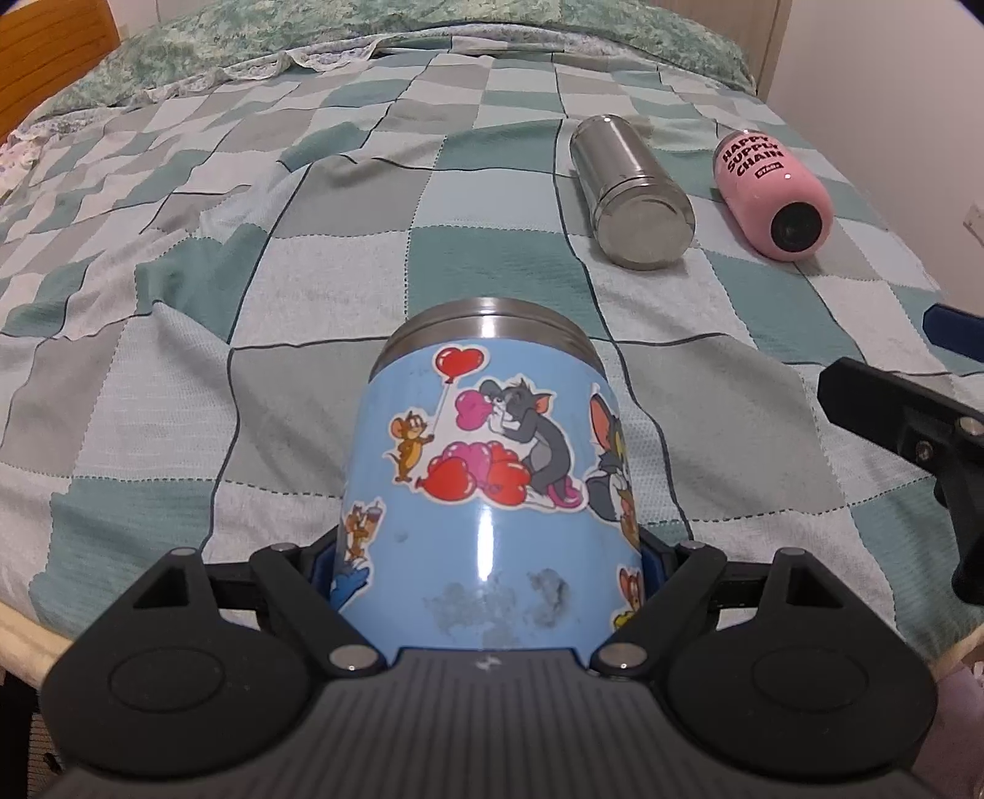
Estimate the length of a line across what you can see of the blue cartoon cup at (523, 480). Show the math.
True size ≈ 6.9 cm
Opposite edges: (347, 479), (629, 481)
Size in the image = √((629 - 347)² + (481 - 479)²) = 282 px
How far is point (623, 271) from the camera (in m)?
0.263
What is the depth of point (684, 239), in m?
0.256
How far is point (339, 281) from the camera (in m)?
0.250
